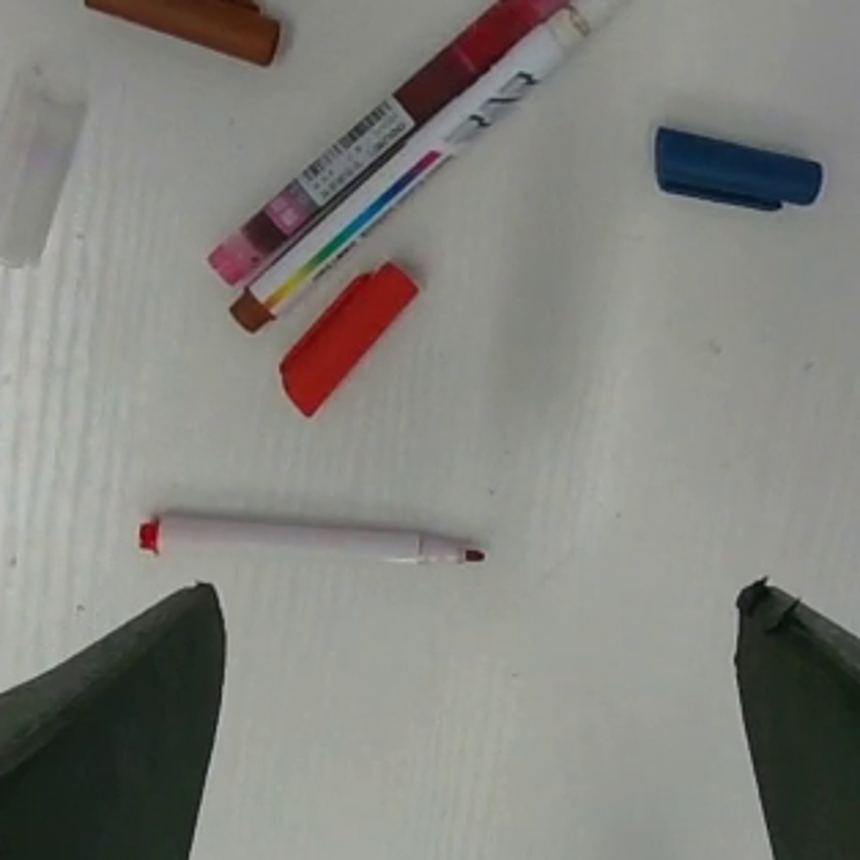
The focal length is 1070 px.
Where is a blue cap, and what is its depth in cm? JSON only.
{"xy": [738, 168], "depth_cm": 25.5}
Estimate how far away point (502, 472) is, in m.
0.280
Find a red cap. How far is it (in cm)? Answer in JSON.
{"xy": [349, 338], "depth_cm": 26.0}
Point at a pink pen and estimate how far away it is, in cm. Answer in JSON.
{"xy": [401, 108], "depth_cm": 24.6}
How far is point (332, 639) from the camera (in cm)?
28.9
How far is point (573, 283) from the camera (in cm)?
26.8
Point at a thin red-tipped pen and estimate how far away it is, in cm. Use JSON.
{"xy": [313, 540], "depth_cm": 27.6}
